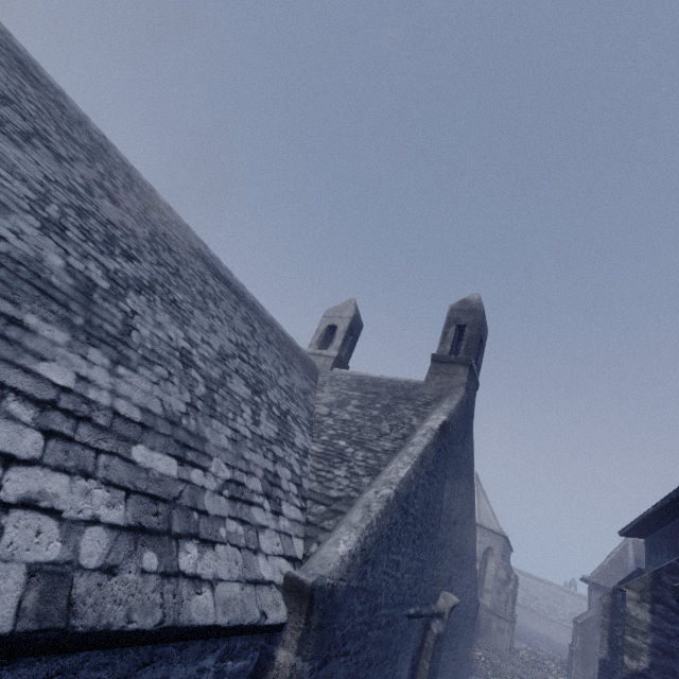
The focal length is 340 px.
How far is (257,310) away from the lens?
36.2 ft

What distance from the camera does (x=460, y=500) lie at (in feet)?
35.2

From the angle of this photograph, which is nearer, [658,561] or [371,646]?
[371,646]

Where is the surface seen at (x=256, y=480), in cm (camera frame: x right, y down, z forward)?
(-116, 195, 472)

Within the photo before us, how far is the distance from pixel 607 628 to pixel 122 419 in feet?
53.1

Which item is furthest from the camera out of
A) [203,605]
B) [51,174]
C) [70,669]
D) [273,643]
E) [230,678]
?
[51,174]

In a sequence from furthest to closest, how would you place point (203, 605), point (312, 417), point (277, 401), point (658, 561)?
point (658, 561)
point (312, 417)
point (277, 401)
point (203, 605)

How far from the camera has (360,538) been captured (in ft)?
15.2

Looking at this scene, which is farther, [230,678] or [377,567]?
[377,567]

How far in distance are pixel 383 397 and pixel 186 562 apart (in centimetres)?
821

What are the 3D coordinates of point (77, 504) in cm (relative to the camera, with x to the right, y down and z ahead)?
(-185, 116, 240)

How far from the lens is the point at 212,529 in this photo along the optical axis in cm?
342

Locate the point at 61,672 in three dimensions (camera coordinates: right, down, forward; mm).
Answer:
(-1714, 2047, 2090)

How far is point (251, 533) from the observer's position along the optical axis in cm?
396

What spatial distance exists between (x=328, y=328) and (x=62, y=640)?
14.2 meters

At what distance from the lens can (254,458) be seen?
16.4 feet

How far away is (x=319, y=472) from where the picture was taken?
21.8ft

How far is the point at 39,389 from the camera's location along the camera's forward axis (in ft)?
8.66

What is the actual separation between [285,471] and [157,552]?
3.10m

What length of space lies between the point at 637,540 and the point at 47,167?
42.7m

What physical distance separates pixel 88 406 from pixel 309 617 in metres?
3.07

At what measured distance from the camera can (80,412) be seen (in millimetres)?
2846

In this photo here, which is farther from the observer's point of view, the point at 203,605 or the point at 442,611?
the point at 442,611
